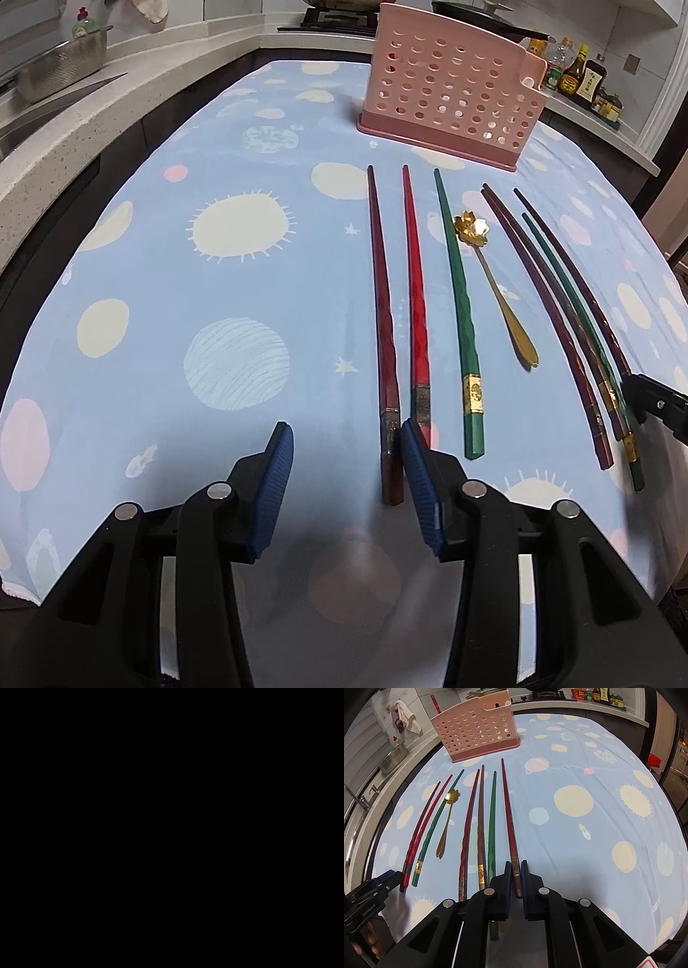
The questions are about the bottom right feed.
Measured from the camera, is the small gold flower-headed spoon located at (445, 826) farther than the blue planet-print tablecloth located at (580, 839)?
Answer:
Yep.
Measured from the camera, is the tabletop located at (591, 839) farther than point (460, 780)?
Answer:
Nope.
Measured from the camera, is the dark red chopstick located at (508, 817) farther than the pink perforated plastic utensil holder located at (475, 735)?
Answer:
Nope.
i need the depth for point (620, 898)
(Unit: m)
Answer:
The camera is 0.087 m from point (620, 898).
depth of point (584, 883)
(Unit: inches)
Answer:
Maybe 4.1 in.
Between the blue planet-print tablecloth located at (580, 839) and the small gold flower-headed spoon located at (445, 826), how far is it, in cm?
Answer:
Around 17.9 cm.
